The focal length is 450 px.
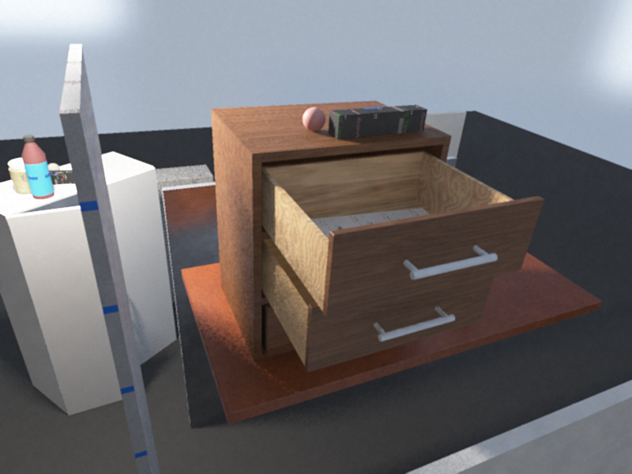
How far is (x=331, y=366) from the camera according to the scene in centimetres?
95.8

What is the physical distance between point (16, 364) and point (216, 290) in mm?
1437

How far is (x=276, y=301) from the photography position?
2.716 feet

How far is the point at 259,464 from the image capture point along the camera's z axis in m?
1.67

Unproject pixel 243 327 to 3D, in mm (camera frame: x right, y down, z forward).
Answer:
(-159, 199, 1000)

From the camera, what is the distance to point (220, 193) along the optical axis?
1.01m

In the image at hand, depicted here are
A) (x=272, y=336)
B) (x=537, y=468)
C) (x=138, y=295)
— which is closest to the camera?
(x=537, y=468)

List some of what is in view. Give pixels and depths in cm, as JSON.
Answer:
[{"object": "box", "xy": [376, 121], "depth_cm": 84.0}, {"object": "ball", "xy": [314, 119], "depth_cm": 82.9}]

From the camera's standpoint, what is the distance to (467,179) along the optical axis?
815 millimetres

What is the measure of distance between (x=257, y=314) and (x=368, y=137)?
404 mm

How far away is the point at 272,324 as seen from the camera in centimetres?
90.9

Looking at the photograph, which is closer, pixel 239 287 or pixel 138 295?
pixel 239 287

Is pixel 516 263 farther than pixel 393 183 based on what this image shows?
No

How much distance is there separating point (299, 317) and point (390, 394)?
143.3cm

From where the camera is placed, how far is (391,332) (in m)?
0.71

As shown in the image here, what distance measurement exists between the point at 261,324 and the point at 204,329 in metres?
0.17

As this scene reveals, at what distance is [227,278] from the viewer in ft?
3.56

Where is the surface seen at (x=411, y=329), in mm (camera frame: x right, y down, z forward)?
(153, 146, 723)
